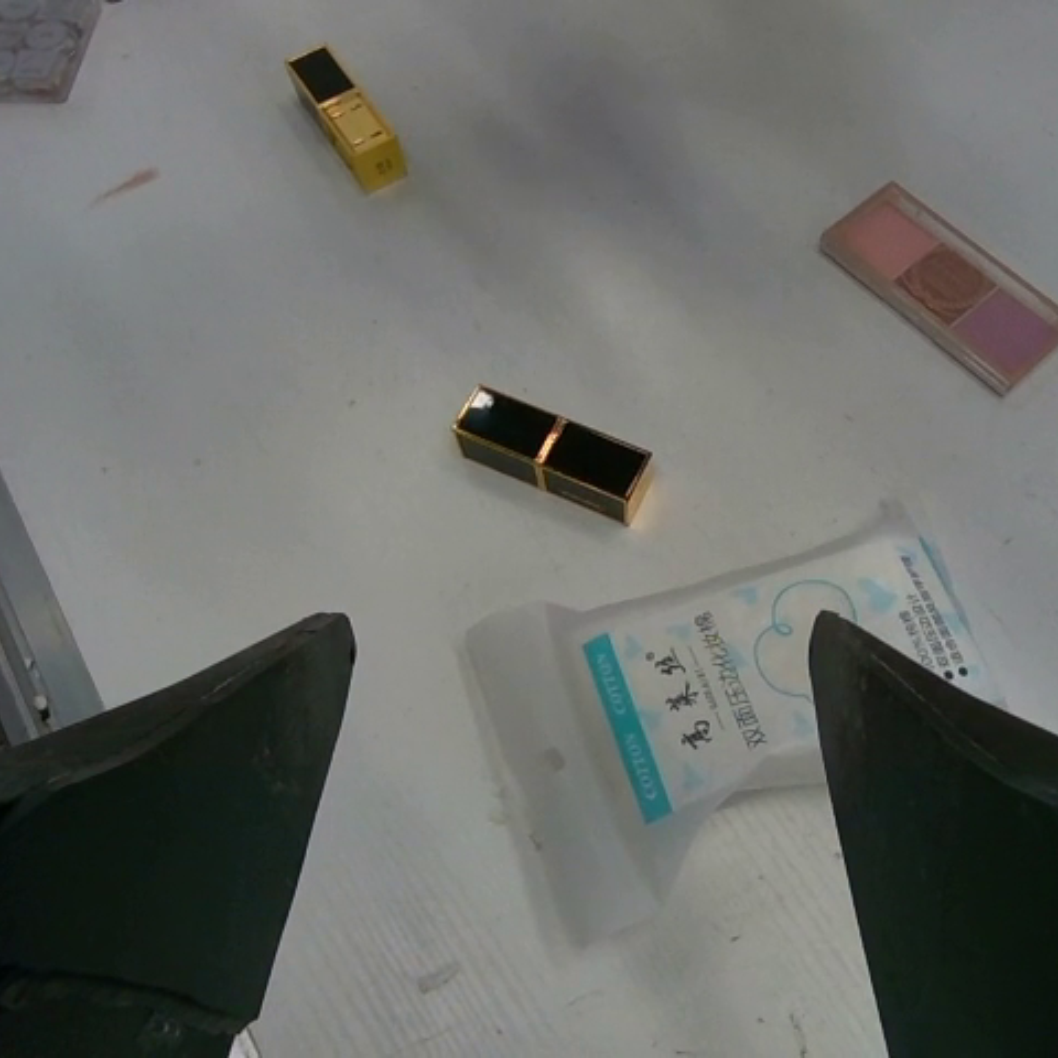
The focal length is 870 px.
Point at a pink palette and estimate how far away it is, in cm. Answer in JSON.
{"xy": [935, 276], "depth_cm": 36.7}
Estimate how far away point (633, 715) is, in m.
0.269
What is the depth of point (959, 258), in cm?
37.0
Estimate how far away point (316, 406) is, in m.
0.356
